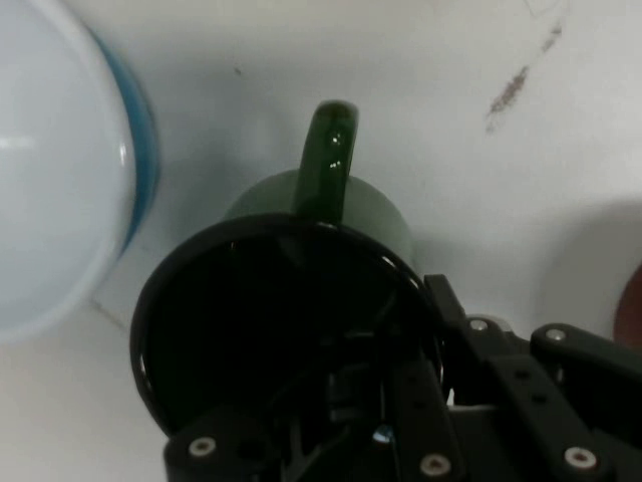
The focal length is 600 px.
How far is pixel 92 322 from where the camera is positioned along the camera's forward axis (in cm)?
31.8

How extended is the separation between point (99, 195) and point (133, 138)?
0.037 m

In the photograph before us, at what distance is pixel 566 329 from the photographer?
150mm

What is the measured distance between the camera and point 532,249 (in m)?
0.276

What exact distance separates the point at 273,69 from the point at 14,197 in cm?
13.7

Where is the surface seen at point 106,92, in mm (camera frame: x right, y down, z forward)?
(-84, -58, 239)

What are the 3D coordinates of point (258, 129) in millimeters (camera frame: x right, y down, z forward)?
(-30, -52, 283)

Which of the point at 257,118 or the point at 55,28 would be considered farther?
the point at 257,118

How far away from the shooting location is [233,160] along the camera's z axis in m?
0.288

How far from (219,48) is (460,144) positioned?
117 mm

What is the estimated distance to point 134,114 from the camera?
26.9 centimetres

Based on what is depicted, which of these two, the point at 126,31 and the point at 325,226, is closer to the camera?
the point at 325,226

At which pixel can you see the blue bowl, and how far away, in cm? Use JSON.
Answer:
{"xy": [55, 171], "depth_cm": 28.6}

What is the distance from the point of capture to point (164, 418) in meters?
0.175

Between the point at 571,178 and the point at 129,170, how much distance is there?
0.617 ft

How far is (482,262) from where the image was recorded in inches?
11.07

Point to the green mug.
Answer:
[367, 213]

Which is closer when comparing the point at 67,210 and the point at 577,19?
the point at 577,19

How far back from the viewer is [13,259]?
0.283m
